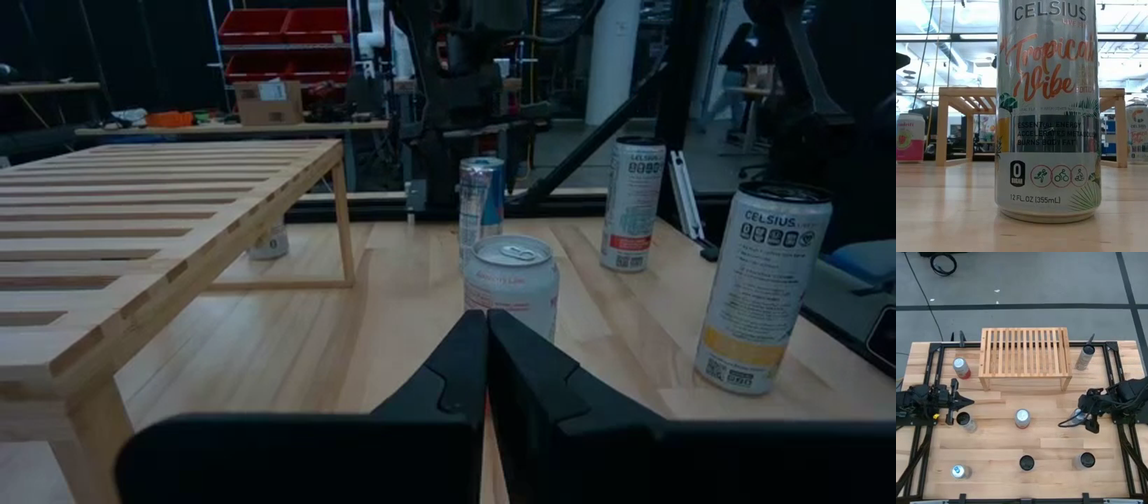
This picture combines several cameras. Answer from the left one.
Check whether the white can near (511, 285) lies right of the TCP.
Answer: Yes.
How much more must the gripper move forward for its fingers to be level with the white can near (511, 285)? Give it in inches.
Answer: 6.5 inches from the fingertips.
